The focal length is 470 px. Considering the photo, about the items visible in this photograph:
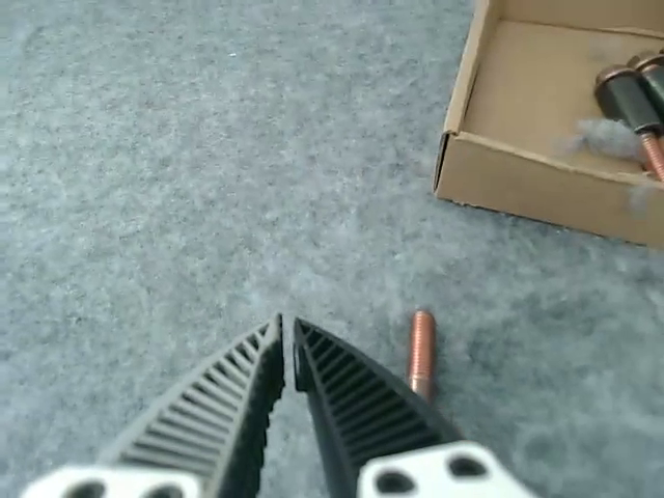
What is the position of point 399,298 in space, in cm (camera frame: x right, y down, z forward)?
(2.8, 2.0, 19.5)

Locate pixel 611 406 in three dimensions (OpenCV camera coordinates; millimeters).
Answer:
(98, 55, 166)

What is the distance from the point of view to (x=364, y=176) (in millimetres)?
231

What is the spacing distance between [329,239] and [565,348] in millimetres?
106

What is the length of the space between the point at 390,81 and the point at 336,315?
14.5 cm

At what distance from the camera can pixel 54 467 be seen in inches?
6.89

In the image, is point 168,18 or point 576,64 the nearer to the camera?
point 576,64

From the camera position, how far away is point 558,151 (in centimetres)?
22.2

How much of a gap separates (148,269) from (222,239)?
0.036m

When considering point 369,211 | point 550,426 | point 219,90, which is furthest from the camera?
point 219,90

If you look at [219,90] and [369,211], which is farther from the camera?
[219,90]

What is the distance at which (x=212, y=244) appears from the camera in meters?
0.220

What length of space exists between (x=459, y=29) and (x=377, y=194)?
0.437 feet

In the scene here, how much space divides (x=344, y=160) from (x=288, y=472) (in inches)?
5.72

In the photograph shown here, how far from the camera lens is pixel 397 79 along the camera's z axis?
0.265m

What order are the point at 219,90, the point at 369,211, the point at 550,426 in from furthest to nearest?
the point at 219,90, the point at 369,211, the point at 550,426

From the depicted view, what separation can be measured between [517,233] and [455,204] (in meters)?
0.030

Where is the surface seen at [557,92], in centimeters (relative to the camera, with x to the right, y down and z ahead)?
(11.6, -8.1, 24.3)

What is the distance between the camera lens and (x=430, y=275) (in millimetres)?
199

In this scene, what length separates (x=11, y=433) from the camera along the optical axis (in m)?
0.183

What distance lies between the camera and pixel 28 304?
21.4 centimetres

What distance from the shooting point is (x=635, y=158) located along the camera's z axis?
21.4 centimetres
